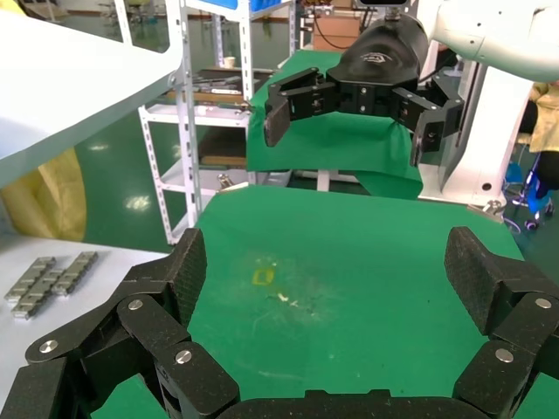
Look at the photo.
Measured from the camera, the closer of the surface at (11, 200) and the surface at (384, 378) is the surface at (384, 378).
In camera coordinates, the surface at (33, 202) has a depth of 81 cm.
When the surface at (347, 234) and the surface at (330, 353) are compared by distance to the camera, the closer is the surface at (330, 353).
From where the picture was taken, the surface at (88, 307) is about 66 cm away.
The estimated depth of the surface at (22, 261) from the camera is 75 cm.
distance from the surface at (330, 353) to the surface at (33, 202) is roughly 69 cm
